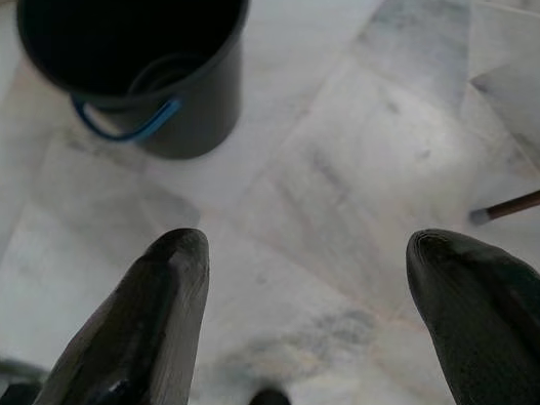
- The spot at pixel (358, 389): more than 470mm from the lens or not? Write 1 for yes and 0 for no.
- 1
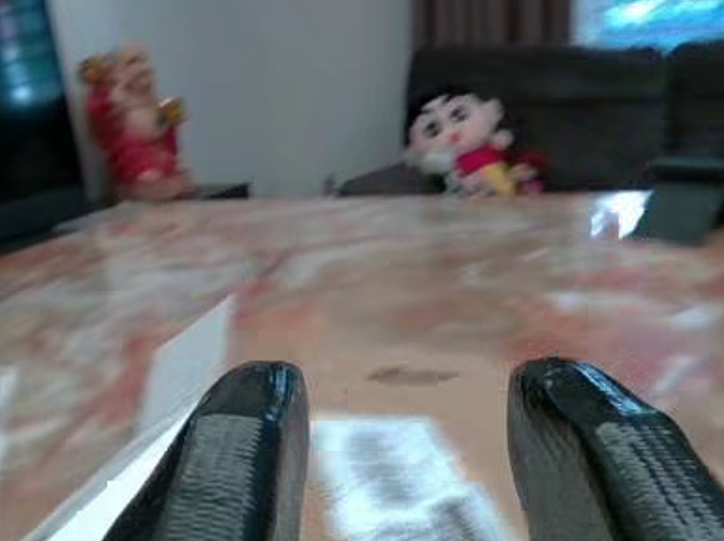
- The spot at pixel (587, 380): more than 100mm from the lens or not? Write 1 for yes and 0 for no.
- 0
